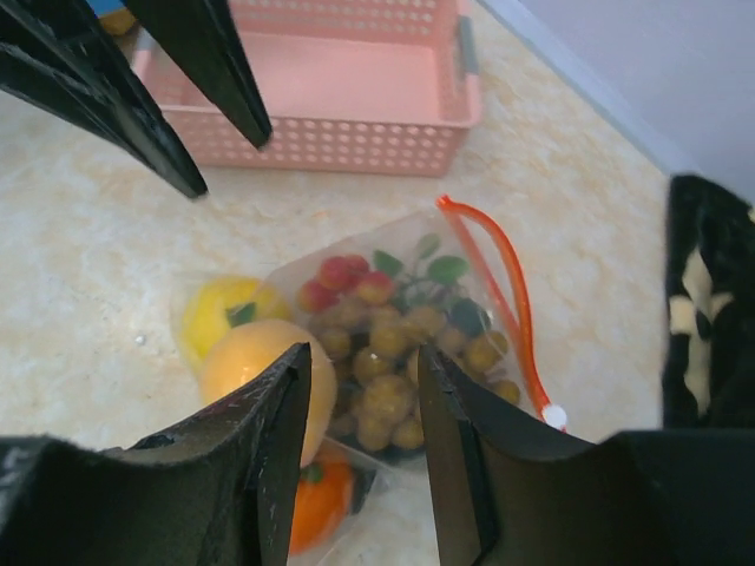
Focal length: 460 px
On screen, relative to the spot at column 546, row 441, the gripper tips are higher.
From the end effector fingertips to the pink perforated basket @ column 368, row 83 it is 439 mm.
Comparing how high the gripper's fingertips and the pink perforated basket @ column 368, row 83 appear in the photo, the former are lower.
